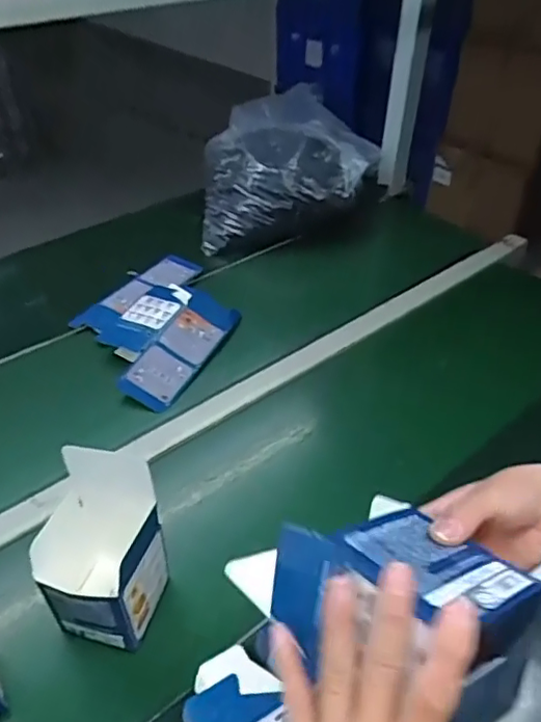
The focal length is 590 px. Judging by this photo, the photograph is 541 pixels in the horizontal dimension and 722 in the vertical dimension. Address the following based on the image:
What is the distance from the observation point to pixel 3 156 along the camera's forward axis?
8.420ft

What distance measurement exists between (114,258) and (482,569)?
2.849 feet

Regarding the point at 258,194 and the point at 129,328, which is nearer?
the point at 129,328

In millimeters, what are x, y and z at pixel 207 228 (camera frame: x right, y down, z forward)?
(-114, -239, 1049)

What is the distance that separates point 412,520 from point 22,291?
30.84 inches

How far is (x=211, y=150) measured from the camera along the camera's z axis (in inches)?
43.73

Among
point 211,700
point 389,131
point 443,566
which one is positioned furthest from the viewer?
point 389,131

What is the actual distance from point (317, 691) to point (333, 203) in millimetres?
877

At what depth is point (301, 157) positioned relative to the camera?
3.468 feet

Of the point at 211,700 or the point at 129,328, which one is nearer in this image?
the point at 211,700

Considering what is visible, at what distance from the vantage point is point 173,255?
1.028 m

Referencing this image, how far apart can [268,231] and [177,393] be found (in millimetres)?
395

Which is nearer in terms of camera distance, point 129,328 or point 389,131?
point 129,328

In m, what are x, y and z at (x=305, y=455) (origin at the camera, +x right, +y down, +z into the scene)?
(0.050, 0.135, 0.844)

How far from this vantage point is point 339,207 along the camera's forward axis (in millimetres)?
1056

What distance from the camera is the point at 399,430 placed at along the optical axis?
913mm

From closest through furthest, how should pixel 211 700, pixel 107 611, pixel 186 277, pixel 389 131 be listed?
pixel 211 700, pixel 107 611, pixel 186 277, pixel 389 131

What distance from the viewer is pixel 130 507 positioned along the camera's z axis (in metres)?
0.547

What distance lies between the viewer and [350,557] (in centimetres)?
32.2

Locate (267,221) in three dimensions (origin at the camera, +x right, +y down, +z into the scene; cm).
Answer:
(-0.6, -24.6, 103.4)

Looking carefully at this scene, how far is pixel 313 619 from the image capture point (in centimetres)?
34.9

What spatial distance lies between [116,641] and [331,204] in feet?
2.562

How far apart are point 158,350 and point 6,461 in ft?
0.800
